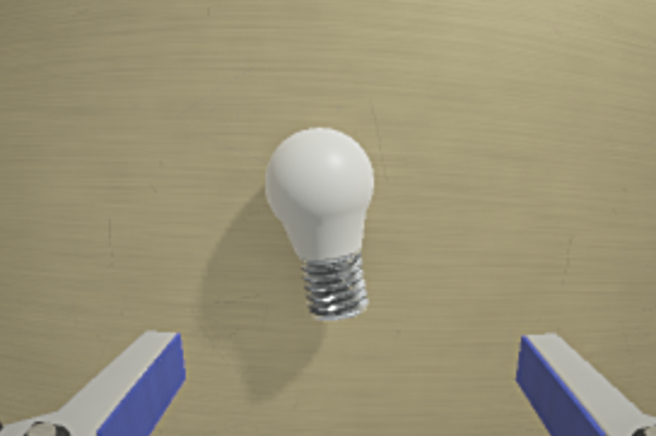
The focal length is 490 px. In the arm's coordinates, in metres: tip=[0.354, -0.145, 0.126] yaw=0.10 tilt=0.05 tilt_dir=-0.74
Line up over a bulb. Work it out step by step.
Bulb: pixel (324, 215)
Where the gripper would land: (343, 256)
Offset right in the picture ~ -0.007 m
Offset up in the picture ~ 0.018 m
Picture right, in the arm's axes = (cos(yaw), sin(yaw)) = (cos(0.10), sin(0.10)) = (0.995, 0.100)
Picture up, in the arm's axes = (-sin(yaw), cos(yaw)) = (-0.100, 0.995)
Move = offset right * picture right + offset up * picture up = -0.007 * (0.995, 0.100) + 0.018 * (-0.100, 0.995) = (-0.009, 0.017) m
New position = tip + move = (0.354, -0.145) + (-0.009, 0.017) = (0.345, -0.128) m
Length of the move = sqrt((-0.009)**2 + 0.017**2) = 0.019 m
Lined up before moving (within 0.02 m)? 0.019 < 0.02, so yes
